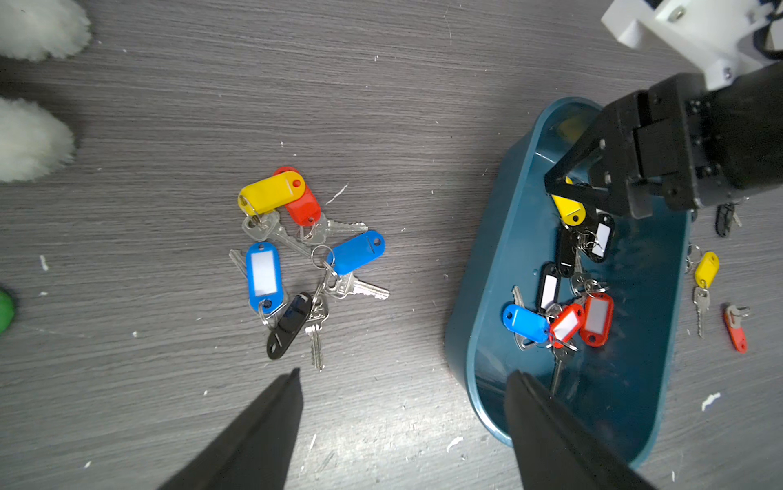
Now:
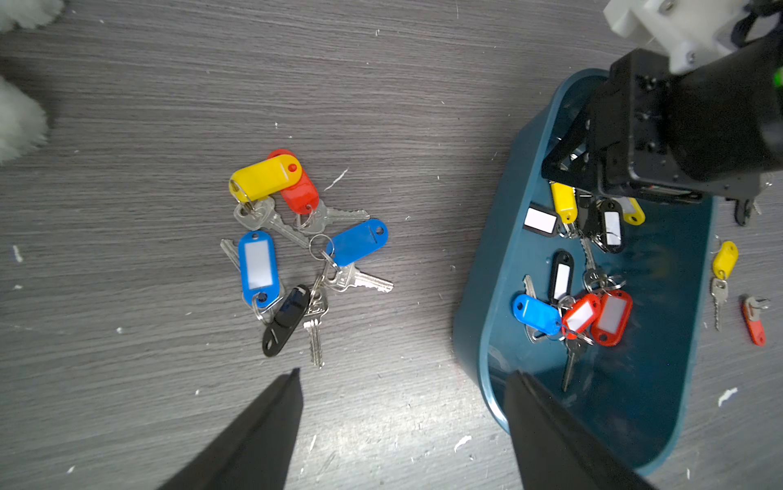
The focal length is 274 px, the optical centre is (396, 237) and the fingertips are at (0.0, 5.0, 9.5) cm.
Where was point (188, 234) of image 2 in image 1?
[199, 245]
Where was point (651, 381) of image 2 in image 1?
[633, 387]
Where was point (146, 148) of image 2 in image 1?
[162, 165]
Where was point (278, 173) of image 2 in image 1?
[283, 188]
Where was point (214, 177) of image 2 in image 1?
[224, 192]
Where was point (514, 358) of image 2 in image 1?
[504, 364]
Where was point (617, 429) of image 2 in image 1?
[603, 435]
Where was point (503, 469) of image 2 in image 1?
[493, 469]
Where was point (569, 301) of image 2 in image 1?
[556, 309]
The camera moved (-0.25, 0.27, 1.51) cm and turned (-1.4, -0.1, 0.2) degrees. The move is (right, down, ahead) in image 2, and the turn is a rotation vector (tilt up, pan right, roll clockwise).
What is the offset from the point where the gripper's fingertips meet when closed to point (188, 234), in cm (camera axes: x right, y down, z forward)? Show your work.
Match in image 1: (199, 245)
Lens distortion: small
Corrected for the turn = (199, 245) rotated by (1.4, 0.1, -0.2) degrees = (200, 239)
Parallax in x = 200 - 188 = 12 px
Pixels from centre = 200 - 396 = -196 px
Depth = (focal length * move right - pixels from centre * move ahead) / parallax = (274 * (-0.25) - (-196) * 1.51) / 12 = (-68.5 - (-295.96)) / 12 = 227.46 / 12 = 19.0 cm
Right of the camera ~ -14.6 cm
Down from the camera ~ -0.2 cm
Offset = (right, down, depth) - fingertips = (-14.6, -0.2, 19.0) - (0.0, 5.0, 9.5) = (-14.6, -5.2, 9.5) cm
Would the fingertips close on that exact spot? no
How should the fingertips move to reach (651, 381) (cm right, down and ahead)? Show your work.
Match in image 1: (633, 387)
Lens distortion: small
Corrected for the turn = (633, 387) rotated by (1.4, 0.1, -0.2) degrees = (631, 378)
Parallax in x = 631 - 651 = -20 px
Pixels from centre = 631 - 396 = 235 px
Depth = (focal length * move right - pixels from centre * move ahead) / parallax = (274 * (-0.25) - 235 * 1.51) / (-20) = (-68.5 - 354.85) / (-20) = -423.35 / (-20) = 21.2 cm
Right of the camera ~ 19.7 cm
Down from the camera ~ 10.6 cm
Offset = (right, down, depth) - fingertips = (19.7, 10.6, 21.2) - (0.0, 5.0, 9.5) = (19.7, 5.6, 11.7) cm
Would the fingertips close on that exact spot? no
